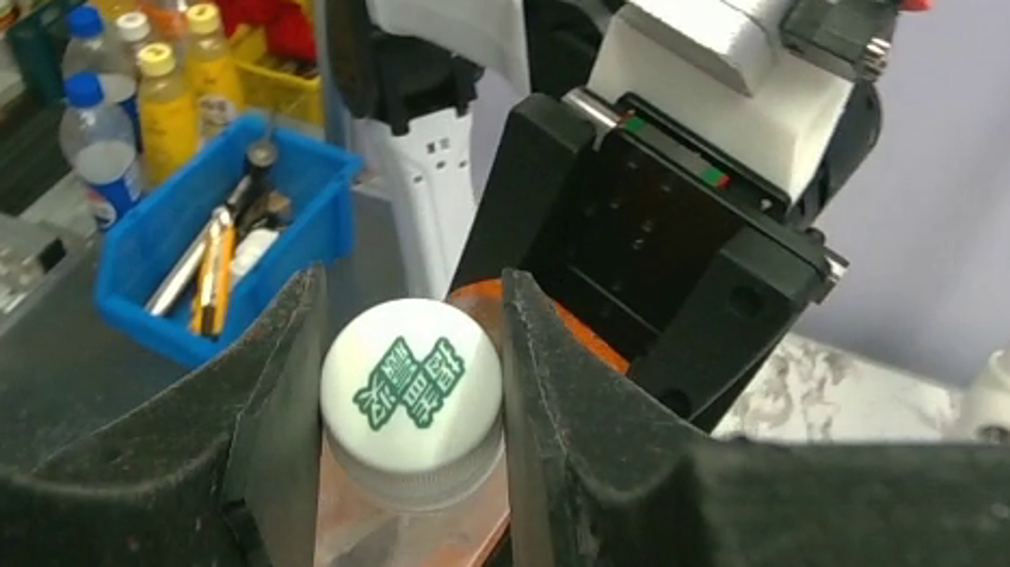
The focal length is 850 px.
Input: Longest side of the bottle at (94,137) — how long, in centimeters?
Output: It comes to about 13.6cm.
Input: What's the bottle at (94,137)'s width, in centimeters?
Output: About 6.3cm across.
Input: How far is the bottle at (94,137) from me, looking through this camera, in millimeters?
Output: Its depth is about 775mm.
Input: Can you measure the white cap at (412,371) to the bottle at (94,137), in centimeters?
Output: About 72.7cm.
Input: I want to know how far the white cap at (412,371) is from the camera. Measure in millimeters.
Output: I'd estimate 130mm.
